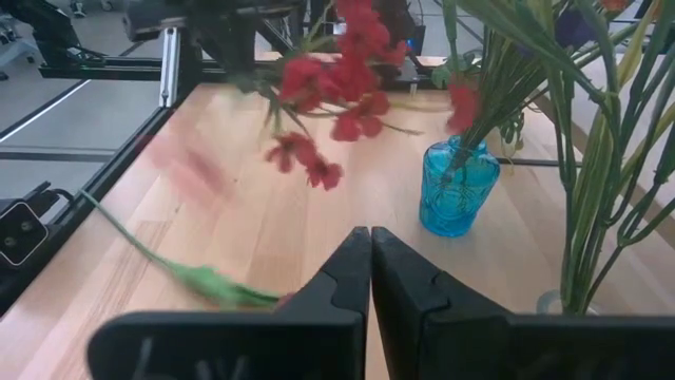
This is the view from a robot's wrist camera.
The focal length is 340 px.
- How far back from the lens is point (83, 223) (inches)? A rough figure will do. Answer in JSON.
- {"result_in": 14}
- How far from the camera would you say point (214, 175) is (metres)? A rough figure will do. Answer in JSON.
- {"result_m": 0.41}
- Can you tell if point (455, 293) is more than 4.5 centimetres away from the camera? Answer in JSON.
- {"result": true}
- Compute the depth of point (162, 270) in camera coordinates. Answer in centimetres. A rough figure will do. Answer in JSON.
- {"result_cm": 30}
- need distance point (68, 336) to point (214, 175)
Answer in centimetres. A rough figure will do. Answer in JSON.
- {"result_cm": 21}
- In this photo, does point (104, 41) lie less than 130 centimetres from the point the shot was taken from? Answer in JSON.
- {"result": false}
